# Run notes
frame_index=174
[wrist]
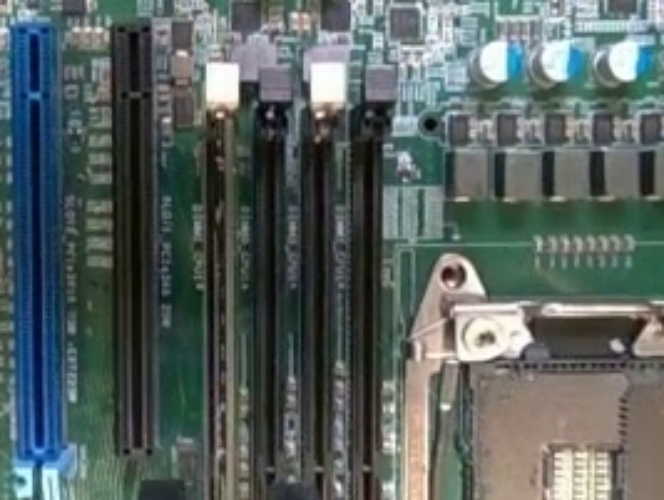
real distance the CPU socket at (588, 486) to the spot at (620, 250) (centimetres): 5.1
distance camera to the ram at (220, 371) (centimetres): 20.9
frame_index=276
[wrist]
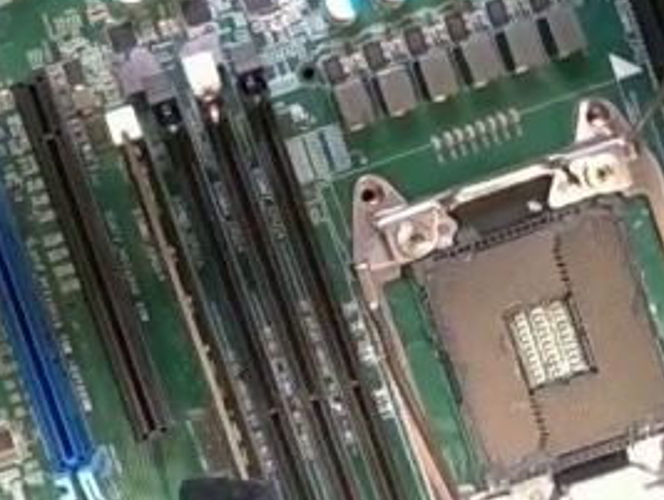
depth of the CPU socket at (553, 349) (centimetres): 24.6
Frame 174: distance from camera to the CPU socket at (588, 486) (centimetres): 22.3
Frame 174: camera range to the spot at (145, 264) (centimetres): 20.3
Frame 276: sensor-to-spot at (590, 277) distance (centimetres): 24.5
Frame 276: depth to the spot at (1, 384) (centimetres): 22.9
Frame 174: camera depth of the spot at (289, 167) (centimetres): 20.8
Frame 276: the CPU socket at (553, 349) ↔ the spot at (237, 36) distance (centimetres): 10.6
